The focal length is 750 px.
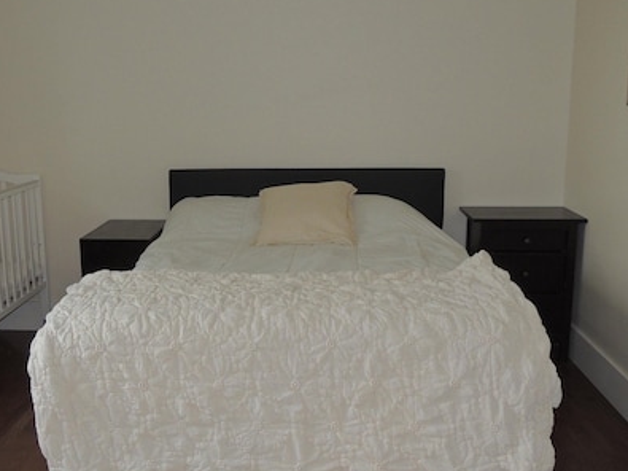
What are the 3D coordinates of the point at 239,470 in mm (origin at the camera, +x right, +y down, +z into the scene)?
(-229, 713, 2277)

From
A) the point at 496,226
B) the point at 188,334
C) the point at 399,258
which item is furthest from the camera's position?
the point at 496,226

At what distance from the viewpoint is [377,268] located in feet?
10.3

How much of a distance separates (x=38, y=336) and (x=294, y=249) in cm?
147

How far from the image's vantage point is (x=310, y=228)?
3.60m

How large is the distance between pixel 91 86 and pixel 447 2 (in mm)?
2009

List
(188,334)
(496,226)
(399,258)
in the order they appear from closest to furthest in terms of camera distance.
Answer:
(188,334)
(399,258)
(496,226)

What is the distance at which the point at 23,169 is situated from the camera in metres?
4.26

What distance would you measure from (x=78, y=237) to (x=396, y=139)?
1.93 metres

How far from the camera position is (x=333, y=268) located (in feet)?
10.4

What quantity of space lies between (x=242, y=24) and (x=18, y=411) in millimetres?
2313

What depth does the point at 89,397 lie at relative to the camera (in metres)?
2.22

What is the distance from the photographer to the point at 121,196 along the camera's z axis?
4.30 meters

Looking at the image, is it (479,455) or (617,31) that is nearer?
(479,455)

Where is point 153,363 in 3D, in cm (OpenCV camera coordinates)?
(-48, 38, 222)

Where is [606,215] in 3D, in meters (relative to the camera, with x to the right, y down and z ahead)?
(1.37, -0.09, 3.66)

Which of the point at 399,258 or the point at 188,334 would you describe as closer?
the point at 188,334

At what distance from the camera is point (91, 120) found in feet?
13.8

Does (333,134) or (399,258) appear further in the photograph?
(333,134)

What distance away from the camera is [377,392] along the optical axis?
7.37 ft

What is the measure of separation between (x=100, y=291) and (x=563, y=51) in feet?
9.41

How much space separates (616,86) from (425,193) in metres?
1.10

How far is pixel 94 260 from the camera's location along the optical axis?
3857mm
